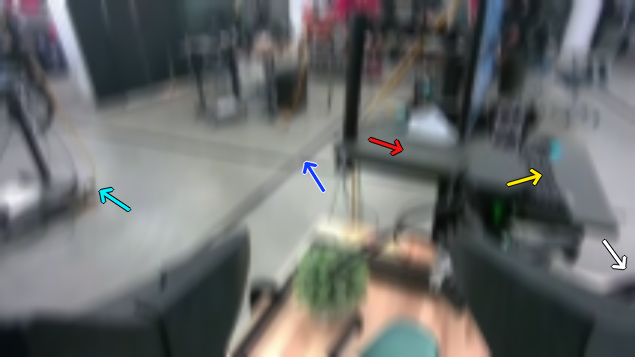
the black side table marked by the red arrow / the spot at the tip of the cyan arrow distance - 279 centimeters
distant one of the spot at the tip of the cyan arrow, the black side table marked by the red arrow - The spot at the tip of the cyan arrow
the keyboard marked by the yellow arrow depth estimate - 100 centimeters
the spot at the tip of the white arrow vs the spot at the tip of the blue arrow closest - The spot at the tip of the white arrow
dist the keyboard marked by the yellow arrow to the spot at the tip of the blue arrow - 244 centimeters
